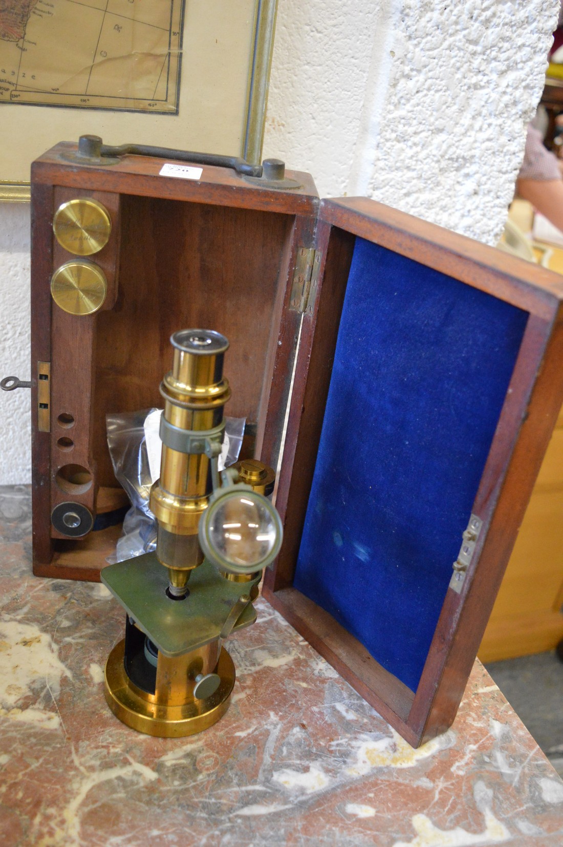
The width across the brass microscope works out to 9 centimetres.
Looking at the metal clasp at [466, 553] and the brass microscope, the one that is larger in reality is the brass microscope.
The estimated depth of the brass microscope from the camera is 65 centimetres.
Measured from the camera, the round magnifying lens at [240, 531] is 59 centimetres away.
The span of the plastic bag from edge to edge is 11 centimetres.
In reality, the round magnifying lens at [240, 531] is 5 centimetres wide.
